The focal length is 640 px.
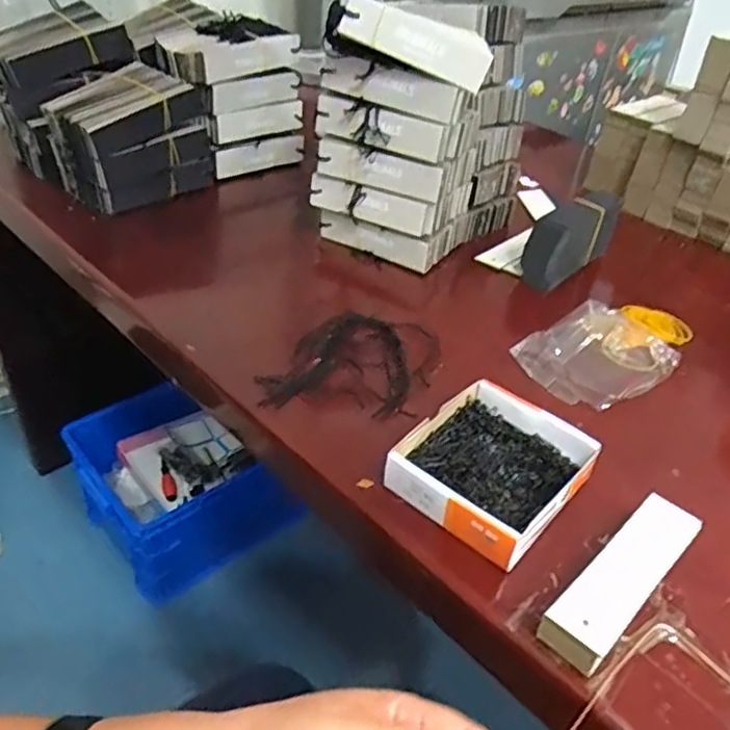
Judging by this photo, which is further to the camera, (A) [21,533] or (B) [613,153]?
(A) [21,533]

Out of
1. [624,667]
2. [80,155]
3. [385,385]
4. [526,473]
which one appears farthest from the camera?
[80,155]

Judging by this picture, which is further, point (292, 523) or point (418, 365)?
point (292, 523)

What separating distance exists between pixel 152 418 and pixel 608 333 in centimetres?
88.9

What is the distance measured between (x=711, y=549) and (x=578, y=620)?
135mm

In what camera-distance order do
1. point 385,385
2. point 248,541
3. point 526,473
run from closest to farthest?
point 526,473 < point 385,385 < point 248,541

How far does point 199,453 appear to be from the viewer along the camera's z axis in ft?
3.94

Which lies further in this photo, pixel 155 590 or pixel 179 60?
pixel 155 590

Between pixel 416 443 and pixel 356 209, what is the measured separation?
0.949ft

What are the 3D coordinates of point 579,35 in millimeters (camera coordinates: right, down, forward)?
(428, -656, 1284)

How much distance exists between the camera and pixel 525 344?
1.778 feet

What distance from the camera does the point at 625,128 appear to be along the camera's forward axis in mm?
806

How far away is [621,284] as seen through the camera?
797 millimetres

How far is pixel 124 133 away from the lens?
63.0cm

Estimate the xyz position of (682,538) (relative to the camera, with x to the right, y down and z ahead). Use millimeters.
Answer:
(191, 104, 387)

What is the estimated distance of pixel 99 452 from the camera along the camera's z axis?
1166 mm

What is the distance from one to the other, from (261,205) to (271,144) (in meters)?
0.08

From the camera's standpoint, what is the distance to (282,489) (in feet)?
3.70

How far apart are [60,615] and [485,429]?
1039mm

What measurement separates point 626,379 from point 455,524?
0.22 metres

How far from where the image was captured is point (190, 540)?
1.11 metres

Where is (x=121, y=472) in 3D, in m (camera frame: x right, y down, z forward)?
(-0.439, 0.194, 1.159)

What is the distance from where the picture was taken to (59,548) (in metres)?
1.22
